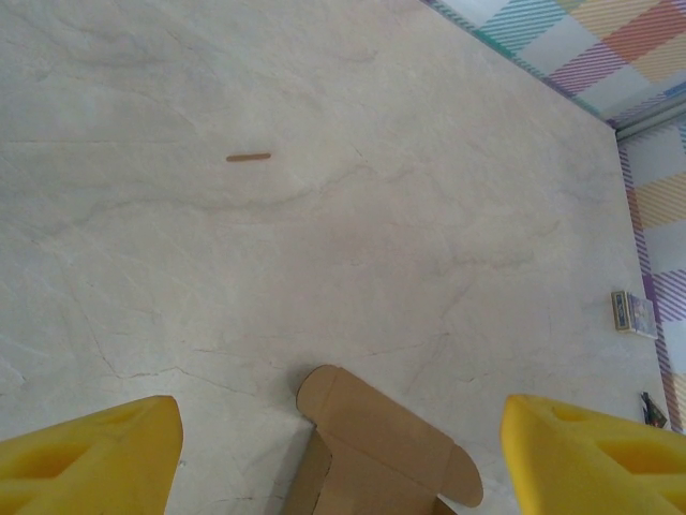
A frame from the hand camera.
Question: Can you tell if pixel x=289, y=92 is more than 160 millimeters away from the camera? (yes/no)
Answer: Yes

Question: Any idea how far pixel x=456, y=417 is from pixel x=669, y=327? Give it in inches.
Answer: 22.5

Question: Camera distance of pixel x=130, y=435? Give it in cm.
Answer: 7.3

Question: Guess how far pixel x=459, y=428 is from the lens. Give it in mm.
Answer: 403

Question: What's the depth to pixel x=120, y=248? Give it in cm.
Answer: 27.9

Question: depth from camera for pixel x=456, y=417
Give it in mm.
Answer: 405

